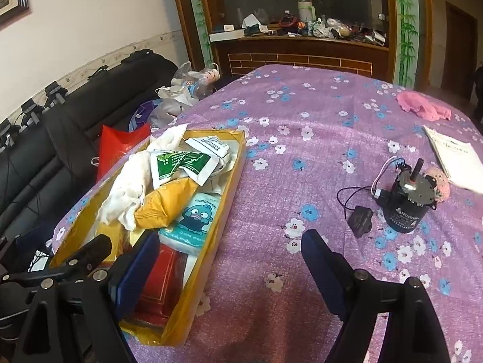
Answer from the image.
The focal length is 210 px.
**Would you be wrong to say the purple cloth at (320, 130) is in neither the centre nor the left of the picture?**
no

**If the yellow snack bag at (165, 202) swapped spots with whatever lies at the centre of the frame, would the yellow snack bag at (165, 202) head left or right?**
right

